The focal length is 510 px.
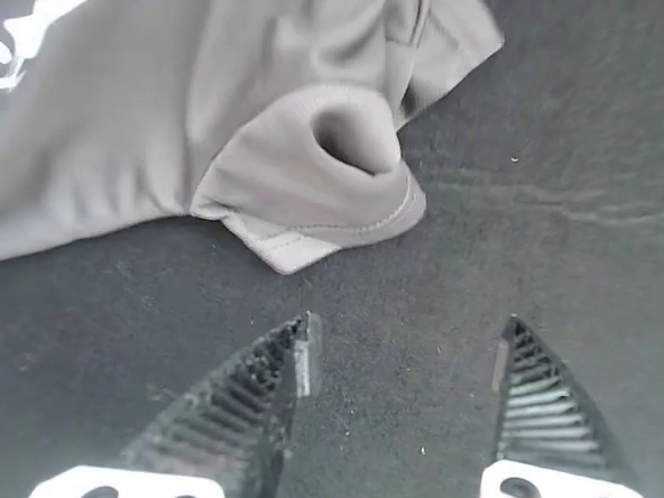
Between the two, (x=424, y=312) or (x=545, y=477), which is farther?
(x=424, y=312)

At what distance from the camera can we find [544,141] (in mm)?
230

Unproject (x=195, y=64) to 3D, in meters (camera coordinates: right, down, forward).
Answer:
(-0.056, -0.076, 0.210)

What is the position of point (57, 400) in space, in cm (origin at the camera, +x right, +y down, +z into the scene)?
(-14.2, 7.9, 26.6)

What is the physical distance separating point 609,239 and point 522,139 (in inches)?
2.59

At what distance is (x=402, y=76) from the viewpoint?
8.57 inches

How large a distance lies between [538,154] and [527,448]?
0.570 ft

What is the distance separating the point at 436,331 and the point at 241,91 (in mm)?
147

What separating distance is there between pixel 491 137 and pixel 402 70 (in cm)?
5.1

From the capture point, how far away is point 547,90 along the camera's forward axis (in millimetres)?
224

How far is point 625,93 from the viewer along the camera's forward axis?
0.736 ft

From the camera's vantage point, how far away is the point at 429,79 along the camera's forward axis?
220mm

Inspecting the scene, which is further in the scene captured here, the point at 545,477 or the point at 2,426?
the point at 2,426

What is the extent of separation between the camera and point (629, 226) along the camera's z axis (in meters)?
0.241

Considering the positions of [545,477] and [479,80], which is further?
[479,80]

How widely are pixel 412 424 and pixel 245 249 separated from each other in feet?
0.422

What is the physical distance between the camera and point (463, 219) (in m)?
0.240

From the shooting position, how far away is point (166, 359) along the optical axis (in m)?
0.259

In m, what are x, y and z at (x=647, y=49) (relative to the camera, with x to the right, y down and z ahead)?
(0.136, -0.086, 0.219)

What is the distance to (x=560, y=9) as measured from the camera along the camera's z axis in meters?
0.215

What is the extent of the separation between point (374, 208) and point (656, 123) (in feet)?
0.438
